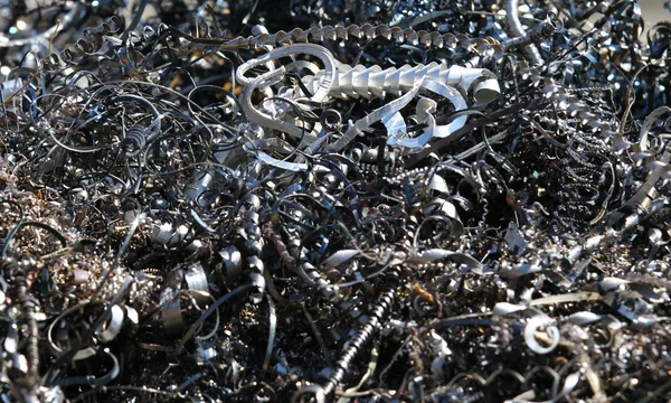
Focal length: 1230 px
the metal spring like coil at column 406, row 81 - width:
2 cm
length of the metal spring like coil at column 406, row 81:
15 cm
the metal spring like coil at column 406, row 81 distance to camera:
93 cm
